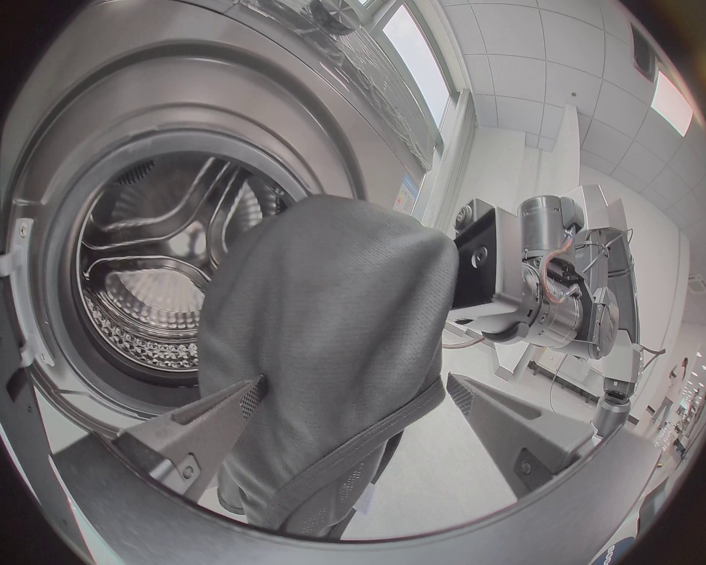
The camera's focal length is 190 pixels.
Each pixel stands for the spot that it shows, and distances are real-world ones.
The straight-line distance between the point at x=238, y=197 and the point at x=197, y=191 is 9.5 cm.
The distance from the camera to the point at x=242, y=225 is 40.7 cm.
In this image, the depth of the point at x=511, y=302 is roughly 6.2 cm.
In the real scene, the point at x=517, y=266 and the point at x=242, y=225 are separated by 49.6 cm, point to point.
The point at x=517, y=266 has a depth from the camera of 6.5 cm.
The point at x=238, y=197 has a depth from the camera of 37.1 cm.
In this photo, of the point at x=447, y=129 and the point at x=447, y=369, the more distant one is the point at x=447, y=129.
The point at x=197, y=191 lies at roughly 29.0 cm from the camera.
